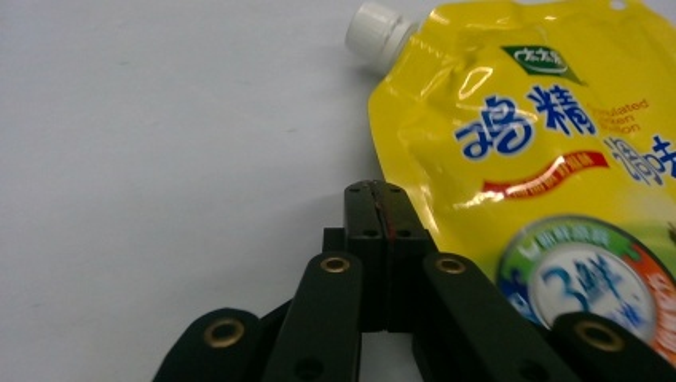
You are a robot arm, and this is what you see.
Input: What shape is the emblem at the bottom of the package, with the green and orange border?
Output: Round
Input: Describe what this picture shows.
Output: A black gripper with its jaws closed is in front of a yellow pouch with Chinese writing and a white cap, lying on a plain pale surface.
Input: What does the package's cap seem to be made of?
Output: Plastic
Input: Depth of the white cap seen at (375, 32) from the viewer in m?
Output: 0.133 meters.
